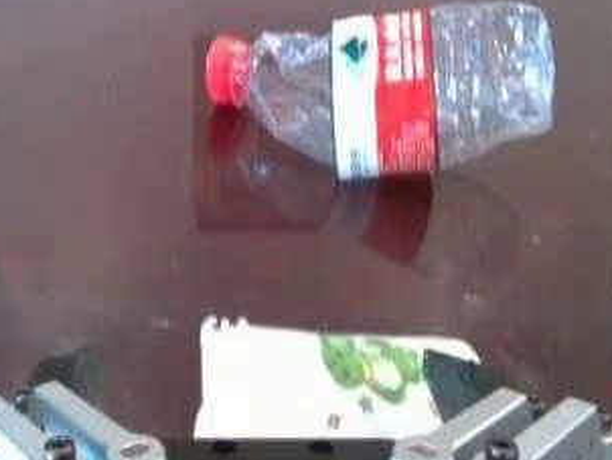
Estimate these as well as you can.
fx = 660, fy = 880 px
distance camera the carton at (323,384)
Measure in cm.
30.2 cm
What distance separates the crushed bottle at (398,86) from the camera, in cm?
38.0 cm
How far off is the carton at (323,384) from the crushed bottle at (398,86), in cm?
14.4 cm
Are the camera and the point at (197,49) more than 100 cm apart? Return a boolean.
False
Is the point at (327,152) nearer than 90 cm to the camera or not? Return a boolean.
True
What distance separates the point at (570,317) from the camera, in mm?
349 mm
